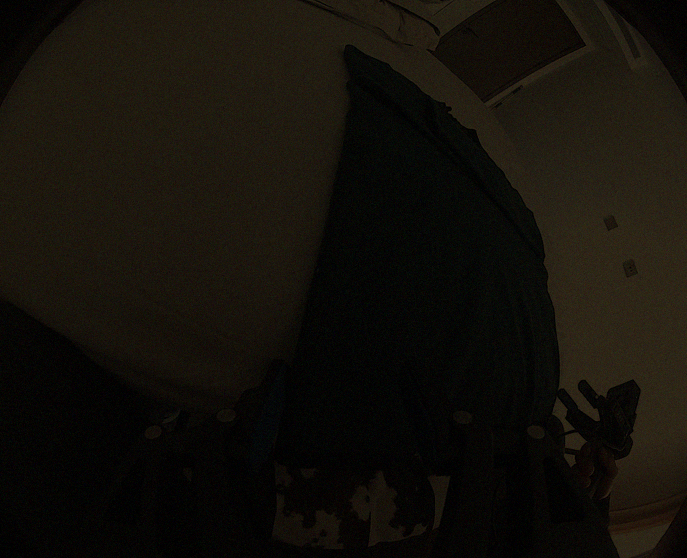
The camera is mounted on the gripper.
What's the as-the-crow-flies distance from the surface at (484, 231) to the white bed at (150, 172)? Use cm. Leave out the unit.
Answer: 30.5
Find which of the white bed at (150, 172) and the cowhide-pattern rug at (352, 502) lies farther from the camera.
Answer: cowhide-pattern rug
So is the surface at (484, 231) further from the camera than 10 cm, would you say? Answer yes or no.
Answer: yes
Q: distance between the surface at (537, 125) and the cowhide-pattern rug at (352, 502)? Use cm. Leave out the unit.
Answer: 272.5
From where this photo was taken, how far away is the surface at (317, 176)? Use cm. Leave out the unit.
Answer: 14.9
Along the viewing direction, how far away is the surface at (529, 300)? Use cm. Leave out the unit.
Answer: 29.2
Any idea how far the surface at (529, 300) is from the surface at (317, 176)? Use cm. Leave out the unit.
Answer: 31.6
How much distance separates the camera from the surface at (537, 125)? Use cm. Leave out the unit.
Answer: 145.6
